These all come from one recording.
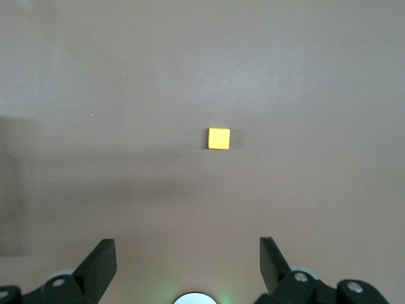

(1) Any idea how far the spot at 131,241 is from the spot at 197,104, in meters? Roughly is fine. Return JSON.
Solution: {"answer_m": 0.43}
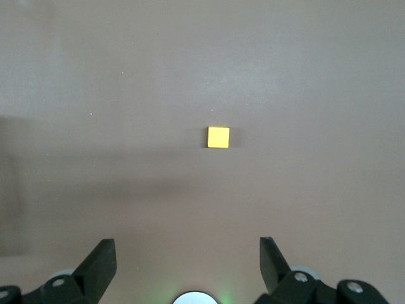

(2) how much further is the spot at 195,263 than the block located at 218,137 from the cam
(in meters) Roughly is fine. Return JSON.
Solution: {"answer_m": 0.10}
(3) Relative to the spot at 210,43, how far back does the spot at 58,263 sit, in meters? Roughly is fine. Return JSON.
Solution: {"answer_m": 0.10}
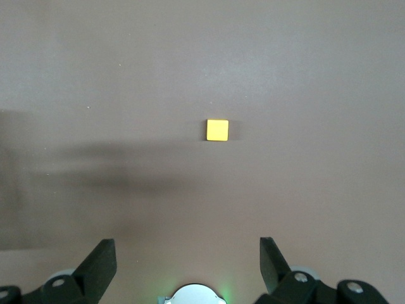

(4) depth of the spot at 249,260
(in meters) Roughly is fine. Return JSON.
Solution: {"answer_m": 0.72}
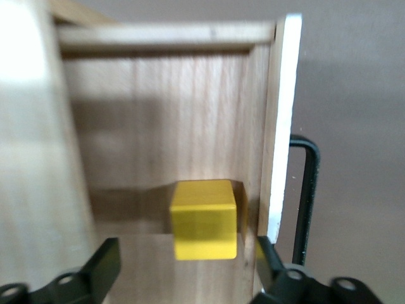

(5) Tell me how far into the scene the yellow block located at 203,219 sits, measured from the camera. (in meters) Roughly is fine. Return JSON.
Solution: {"answer_m": 0.16}
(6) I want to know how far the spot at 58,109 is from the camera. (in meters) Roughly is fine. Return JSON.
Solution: {"answer_m": 0.11}
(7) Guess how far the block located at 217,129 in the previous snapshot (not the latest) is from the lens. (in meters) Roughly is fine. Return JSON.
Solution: {"answer_m": 0.61}
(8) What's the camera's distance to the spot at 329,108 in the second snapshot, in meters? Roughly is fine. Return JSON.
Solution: {"answer_m": 0.64}
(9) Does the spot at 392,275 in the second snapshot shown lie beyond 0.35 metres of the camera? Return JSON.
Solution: {"answer": true}
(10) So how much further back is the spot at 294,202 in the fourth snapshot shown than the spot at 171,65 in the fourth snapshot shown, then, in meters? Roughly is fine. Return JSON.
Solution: {"answer_m": 0.19}
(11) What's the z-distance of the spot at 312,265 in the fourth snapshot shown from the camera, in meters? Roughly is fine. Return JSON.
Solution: {"answer_m": 0.40}
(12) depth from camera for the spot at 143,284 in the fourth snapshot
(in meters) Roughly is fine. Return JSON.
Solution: {"answer_m": 0.23}
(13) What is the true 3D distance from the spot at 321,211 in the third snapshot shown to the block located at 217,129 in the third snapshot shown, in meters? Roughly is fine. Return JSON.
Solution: {"answer_m": 0.38}
